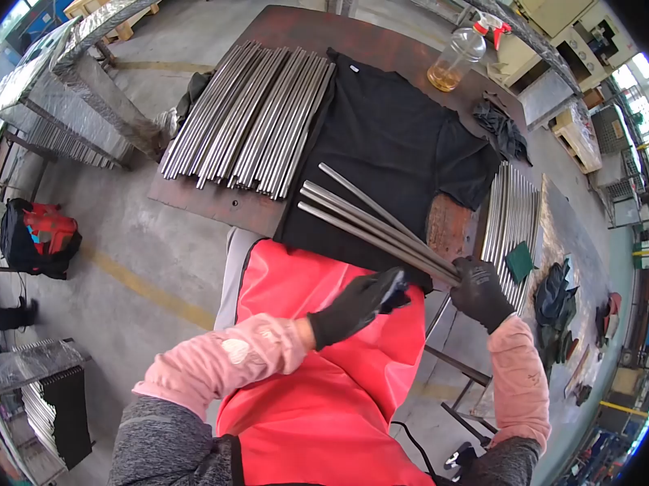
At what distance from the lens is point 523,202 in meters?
0.480

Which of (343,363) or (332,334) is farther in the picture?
(343,363)

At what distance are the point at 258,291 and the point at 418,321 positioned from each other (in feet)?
1.142

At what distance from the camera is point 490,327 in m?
0.299

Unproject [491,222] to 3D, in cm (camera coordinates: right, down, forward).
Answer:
(38.4, -4.8, 47.5)

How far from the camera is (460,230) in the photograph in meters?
0.471

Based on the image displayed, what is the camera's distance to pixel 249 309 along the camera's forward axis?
0.440 meters

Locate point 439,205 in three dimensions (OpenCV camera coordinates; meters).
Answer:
(0.235, -0.076, 0.468)

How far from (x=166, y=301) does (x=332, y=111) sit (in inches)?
44.23

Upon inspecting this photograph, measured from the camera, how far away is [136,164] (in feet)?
3.565

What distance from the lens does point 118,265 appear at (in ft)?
3.190

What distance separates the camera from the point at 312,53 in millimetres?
450

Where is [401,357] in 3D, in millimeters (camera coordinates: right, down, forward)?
(159, 232, 451)

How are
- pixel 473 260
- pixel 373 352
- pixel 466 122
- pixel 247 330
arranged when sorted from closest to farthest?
pixel 247 330, pixel 473 260, pixel 373 352, pixel 466 122

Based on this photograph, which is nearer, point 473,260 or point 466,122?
point 473,260

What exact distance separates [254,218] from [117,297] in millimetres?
1158

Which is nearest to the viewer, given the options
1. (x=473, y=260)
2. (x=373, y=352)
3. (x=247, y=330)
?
(x=247, y=330)

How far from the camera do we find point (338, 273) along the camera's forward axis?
0.506m

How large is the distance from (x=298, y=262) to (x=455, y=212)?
34.3cm

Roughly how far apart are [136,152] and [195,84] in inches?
39.47

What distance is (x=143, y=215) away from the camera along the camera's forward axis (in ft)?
3.479

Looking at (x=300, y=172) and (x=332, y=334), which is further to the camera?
(x=300, y=172)

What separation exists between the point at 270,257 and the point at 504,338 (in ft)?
1.443
